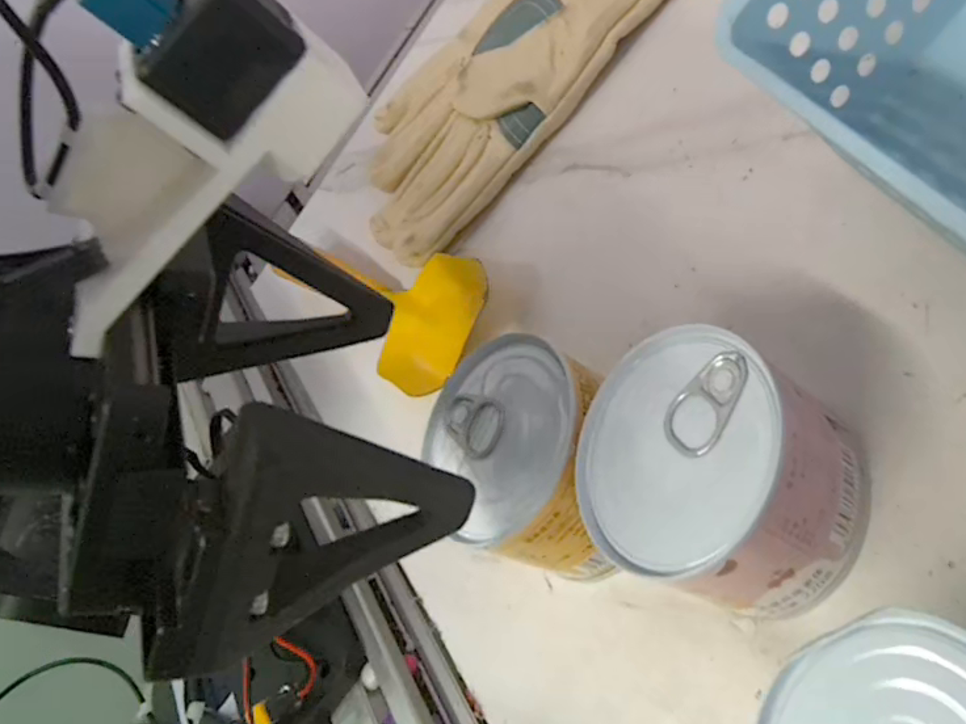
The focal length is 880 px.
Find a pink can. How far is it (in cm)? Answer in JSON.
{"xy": [718, 472], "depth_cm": 26.2}
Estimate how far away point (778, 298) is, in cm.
34.7
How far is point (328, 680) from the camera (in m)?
0.404
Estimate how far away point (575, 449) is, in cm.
30.1
